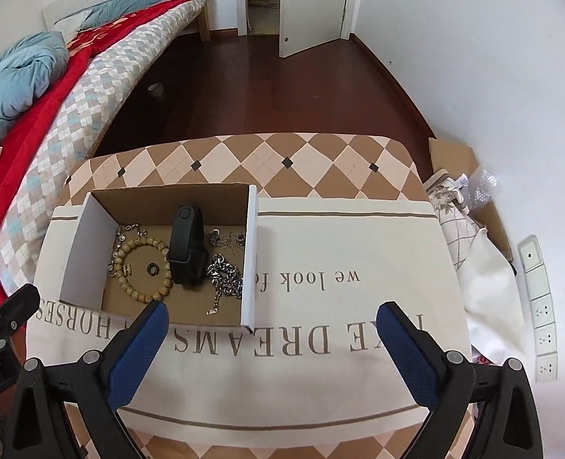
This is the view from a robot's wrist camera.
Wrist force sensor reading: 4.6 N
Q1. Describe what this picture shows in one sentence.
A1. A gripper's two dark fingers reach over a table with a printed cover, where an open box holds a beaded bracelet, a black wristband and other jewelry, with a bed and a dark floor behind.

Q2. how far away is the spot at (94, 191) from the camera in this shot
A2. Looking through the camera, the spot at (94, 191) is about 20.6 centimeters away.

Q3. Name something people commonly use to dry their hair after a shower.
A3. A towel

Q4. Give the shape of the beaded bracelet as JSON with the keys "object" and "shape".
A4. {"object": "beaded bracelet", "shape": "ring"}

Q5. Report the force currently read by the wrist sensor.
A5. 4.6 N

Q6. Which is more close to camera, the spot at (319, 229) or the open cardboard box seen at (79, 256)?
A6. The nearer to the camera, of the spot at (319, 229) and the open cardboard box seen at (79, 256), is the open cardboard box seen at (79, 256).

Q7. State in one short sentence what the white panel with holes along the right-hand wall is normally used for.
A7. It is used to plug in electrical devices.

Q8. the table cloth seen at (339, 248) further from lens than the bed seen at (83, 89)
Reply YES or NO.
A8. NO

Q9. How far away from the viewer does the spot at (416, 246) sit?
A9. Relative to the camera, the spot at (416, 246) sits at a depth of 27.4 centimeters.

